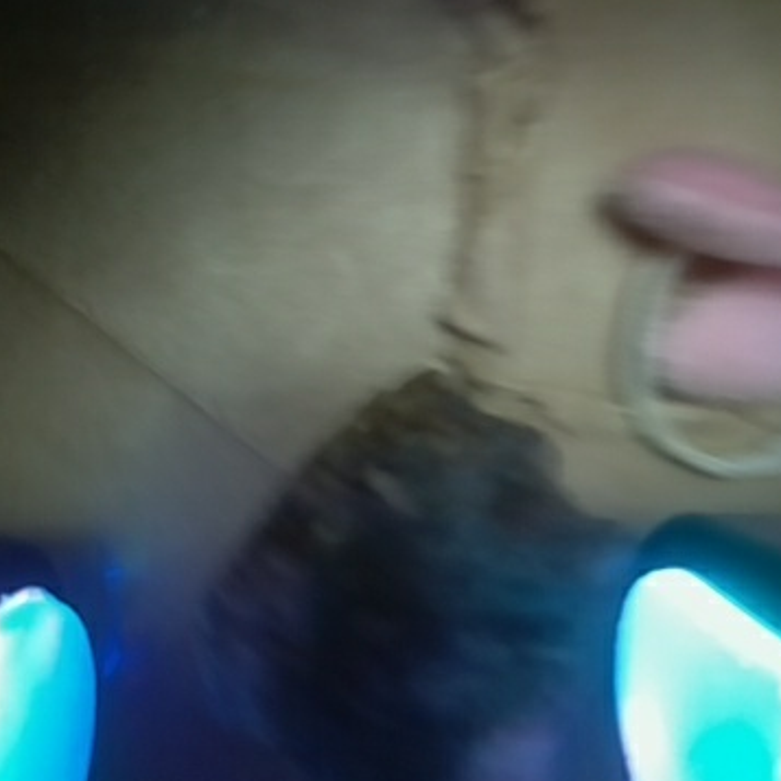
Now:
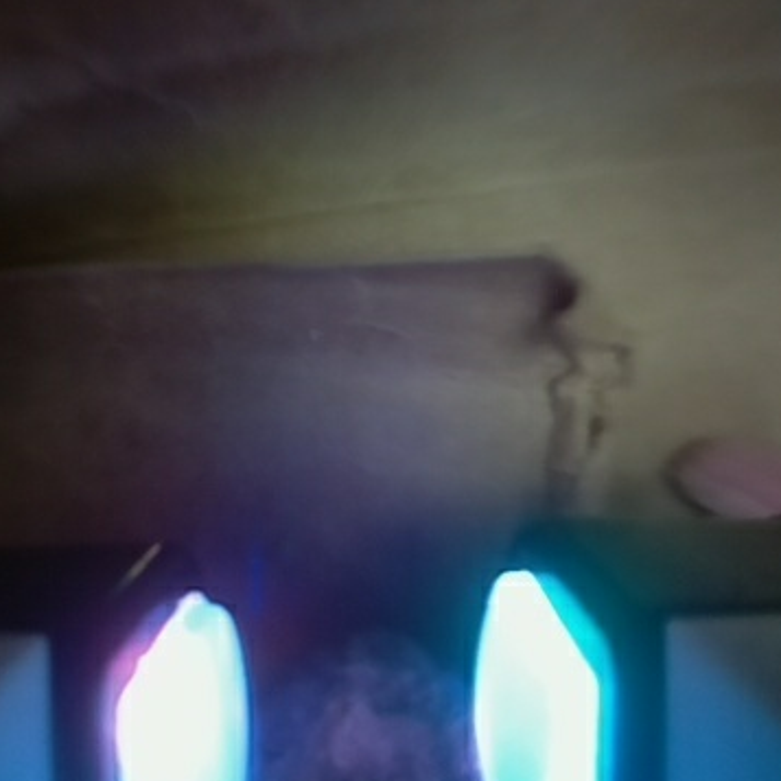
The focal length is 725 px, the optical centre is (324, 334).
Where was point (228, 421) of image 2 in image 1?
[99, 104]
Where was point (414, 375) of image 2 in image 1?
[307, 56]
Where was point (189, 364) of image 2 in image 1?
[59, 40]
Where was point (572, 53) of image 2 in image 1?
out of view
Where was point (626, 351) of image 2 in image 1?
[548, 45]
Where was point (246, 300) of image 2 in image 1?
out of view
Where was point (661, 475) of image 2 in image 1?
[594, 190]
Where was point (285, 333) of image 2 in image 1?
[166, 10]
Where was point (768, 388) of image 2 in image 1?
[714, 99]
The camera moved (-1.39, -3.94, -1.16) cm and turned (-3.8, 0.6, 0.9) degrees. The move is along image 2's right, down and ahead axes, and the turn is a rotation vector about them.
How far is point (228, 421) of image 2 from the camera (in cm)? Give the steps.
Same point in image 1: (99, 104)
Lens distortion: small
With the camera's turn undone = (99, 104) rotated by (3.8, -0.6, -0.9) degrees = (81, 53)
Parallax in y = 53 - 421 = -368 px
Pixels from centre = 53 - 334 = -281 px
Depth = (focal length * move down - pixels from centre * move ahead) / parallax = (725 * (-3.94) - (-281) * (-1.16)) / (-368) = (-2856.5 - 325.96) / (-368) = -3182.46 / (-368) = 8.6 cm
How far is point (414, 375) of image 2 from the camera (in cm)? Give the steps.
Same point in image 1: (307, 56)
Lens distortion: small
With the camera's turn undone = (307, 56) rotated by (3.8, -0.6, -0.9) degrees = (294, 0)
Parallax in y = 0 - 375 = -375 px
Pixels from centre = 0 - 334 = -334 px
Depth = (focal length * move down - pixels from centre * move ahead) / parallax = (725 * (-3.94) - (-334) * (-1.16)) / (-375) = (-2856.5 - 387.44) / (-375) = -3243.94 / (-375) = 8.7 cm
